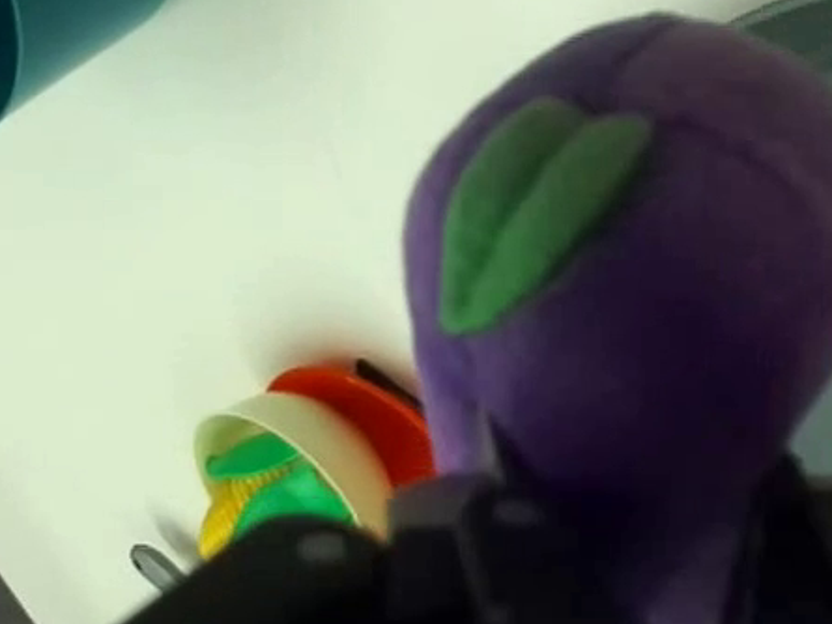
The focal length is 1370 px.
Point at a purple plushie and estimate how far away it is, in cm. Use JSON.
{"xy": [645, 206], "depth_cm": 12.9}
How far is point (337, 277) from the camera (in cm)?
46.5
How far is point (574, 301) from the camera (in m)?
0.128
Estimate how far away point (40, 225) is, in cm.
54.7
